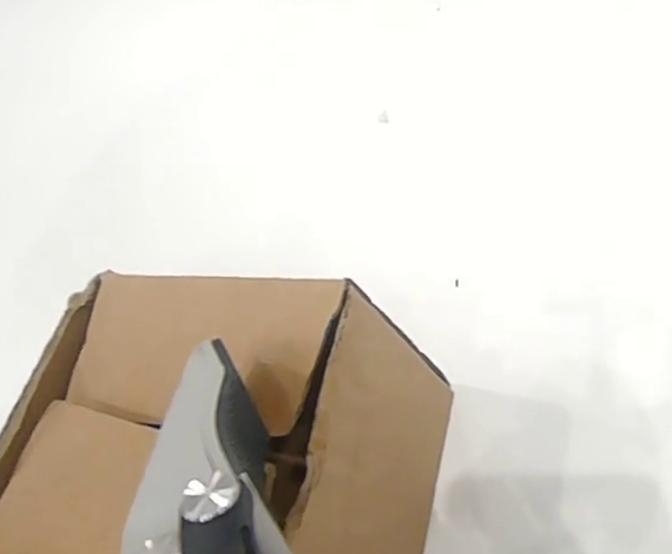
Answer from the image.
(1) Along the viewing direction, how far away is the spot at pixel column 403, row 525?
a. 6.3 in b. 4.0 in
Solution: a.
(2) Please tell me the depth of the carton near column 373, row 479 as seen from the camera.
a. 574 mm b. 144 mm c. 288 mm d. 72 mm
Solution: b.
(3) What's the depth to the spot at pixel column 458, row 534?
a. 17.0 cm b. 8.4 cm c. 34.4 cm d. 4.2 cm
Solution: a.
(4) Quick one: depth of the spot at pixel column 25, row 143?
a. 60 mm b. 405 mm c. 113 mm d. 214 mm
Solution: b.
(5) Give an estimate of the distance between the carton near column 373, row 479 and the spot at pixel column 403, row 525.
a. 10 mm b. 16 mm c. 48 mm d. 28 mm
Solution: d.
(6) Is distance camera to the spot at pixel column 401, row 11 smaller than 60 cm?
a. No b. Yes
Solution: b.
